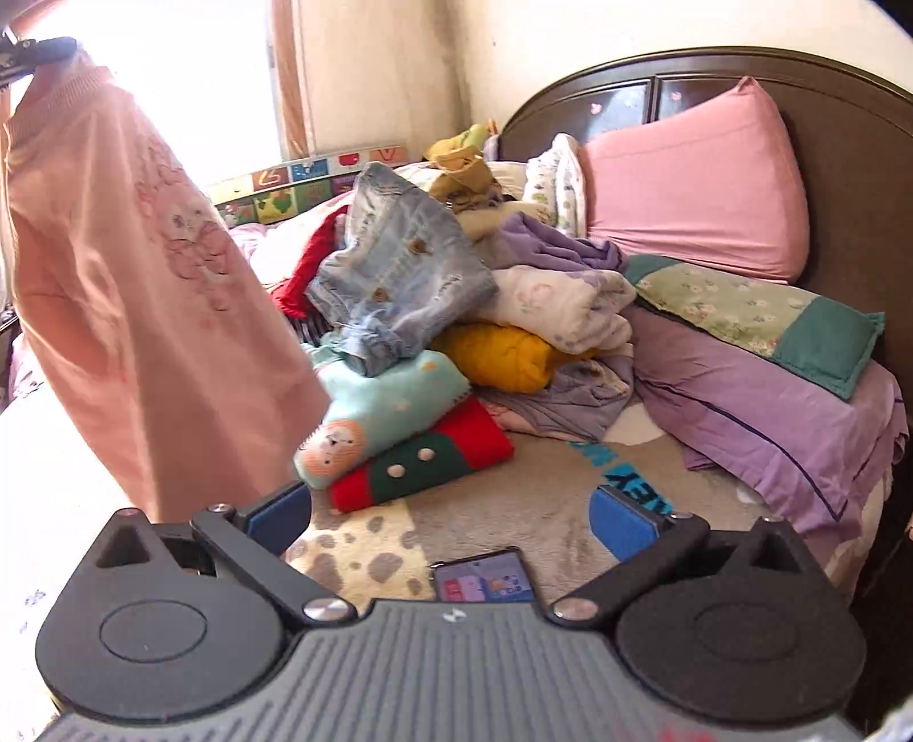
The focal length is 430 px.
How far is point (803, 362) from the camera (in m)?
0.36
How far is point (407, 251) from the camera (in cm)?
48.1
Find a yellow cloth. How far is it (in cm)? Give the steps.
Position in the image: (508, 359)
Edge pixels: (503, 390), (519, 328)
Apparent size = sqrt((519 - 503)^2 + (390 - 328)^2) = 64 px
Physical size ≈ 7.1 cm
Distance from the camera = focal length * physical size / apparent size = 430 * 7.1 / 64 = 47.7 cm
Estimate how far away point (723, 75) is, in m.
0.54
